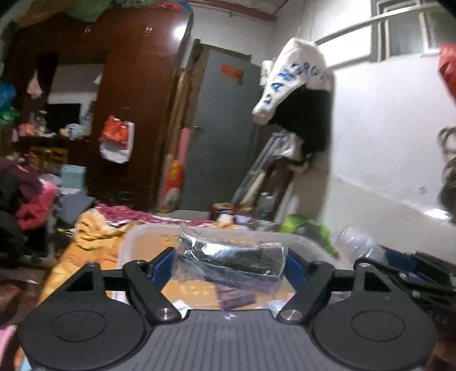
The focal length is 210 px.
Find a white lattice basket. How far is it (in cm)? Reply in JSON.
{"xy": [125, 254], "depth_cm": 19.2}
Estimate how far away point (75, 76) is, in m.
1.886
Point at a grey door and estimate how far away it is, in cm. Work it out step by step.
Location: (217, 137)
Edge pixels: (193, 127), (258, 138)
Apparent span = √((258 - 193)² + (138 - 127)²) = 66 px
Actual span ≈ 79.5 cm
Depth = focal length · actual span / apparent span = 210 · 79.5 / 66 = 253.0 cm
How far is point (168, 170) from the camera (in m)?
2.286
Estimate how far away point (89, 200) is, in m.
1.098
